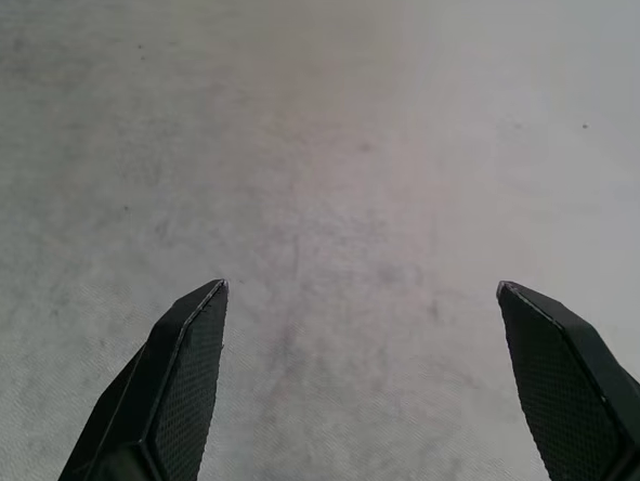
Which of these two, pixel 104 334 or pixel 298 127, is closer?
pixel 104 334

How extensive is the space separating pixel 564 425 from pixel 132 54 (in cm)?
22.4

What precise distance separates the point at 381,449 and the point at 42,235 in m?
0.141

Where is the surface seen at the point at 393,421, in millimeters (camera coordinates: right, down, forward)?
(24, 60, 141)

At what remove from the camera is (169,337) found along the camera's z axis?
0.257 ft

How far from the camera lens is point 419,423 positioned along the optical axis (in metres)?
0.142

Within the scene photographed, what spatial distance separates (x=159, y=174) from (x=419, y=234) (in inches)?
4.32

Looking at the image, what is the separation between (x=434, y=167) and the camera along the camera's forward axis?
0.199 metres

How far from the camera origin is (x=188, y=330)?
0.080m

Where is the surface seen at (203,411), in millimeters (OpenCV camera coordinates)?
(-23, 33, 84)

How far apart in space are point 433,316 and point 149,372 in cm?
11.4

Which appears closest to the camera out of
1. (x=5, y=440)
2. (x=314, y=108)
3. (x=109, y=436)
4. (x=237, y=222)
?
(x=109, y=436)

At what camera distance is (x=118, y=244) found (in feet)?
0.517

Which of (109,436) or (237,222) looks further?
(237,222)

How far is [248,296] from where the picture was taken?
0.512ft

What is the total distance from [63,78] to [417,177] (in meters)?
0.167

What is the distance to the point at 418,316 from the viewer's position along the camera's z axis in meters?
0.160

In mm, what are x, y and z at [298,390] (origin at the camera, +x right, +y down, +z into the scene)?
(-7, 50, 143)

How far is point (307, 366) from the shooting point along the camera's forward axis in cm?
14.7

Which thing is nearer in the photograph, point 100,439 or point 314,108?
point 100,439

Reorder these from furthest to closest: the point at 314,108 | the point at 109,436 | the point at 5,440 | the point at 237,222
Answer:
the point at 314,108 → the point at 237,222 → the point at 5,440 → the point at 109,436

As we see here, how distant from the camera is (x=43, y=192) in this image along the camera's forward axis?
162mm

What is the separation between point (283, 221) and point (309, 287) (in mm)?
30
